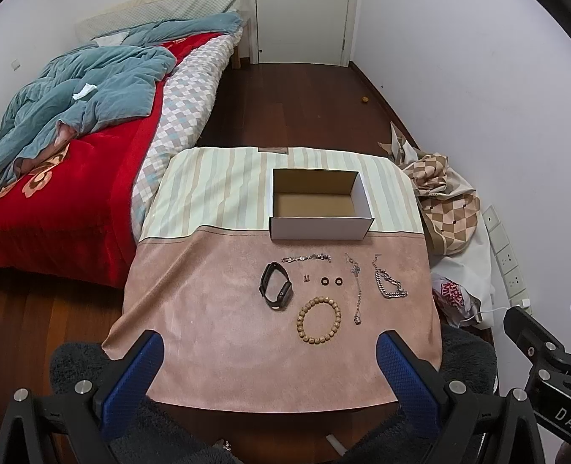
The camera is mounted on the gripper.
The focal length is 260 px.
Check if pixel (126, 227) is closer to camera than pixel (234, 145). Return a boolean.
true

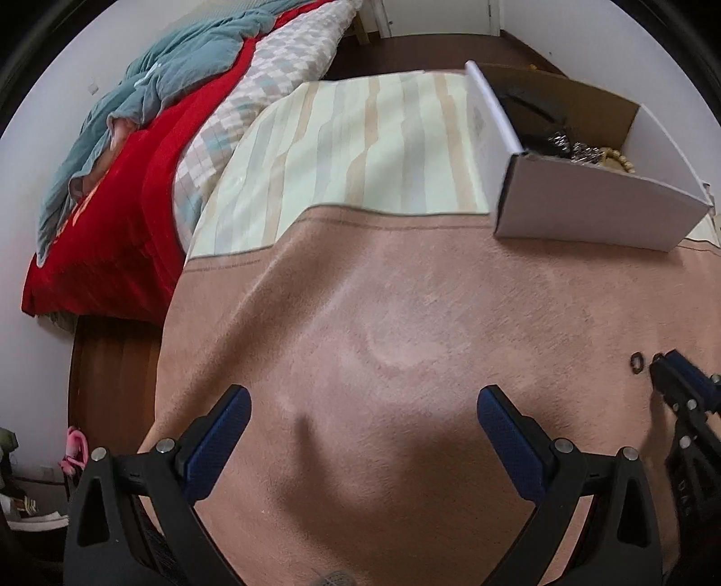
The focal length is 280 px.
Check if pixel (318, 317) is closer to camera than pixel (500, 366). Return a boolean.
false

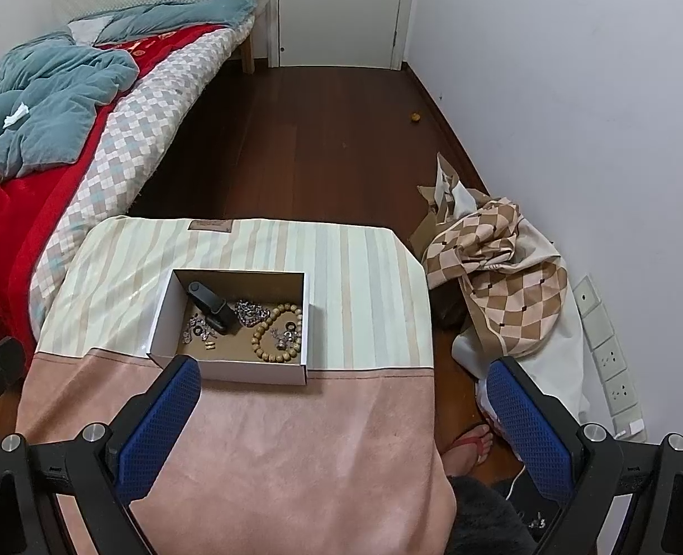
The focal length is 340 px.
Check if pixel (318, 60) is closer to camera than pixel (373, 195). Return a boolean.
false

